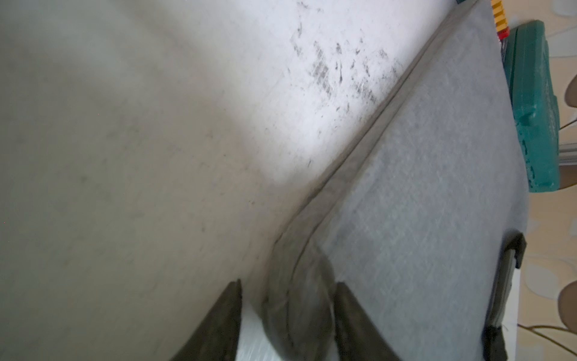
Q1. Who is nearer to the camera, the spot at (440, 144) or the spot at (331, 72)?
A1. The spot at (331, 72).

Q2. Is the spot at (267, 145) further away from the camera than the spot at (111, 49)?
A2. Yes.

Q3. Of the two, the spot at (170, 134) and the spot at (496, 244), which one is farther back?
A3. The spot at (496, 244).

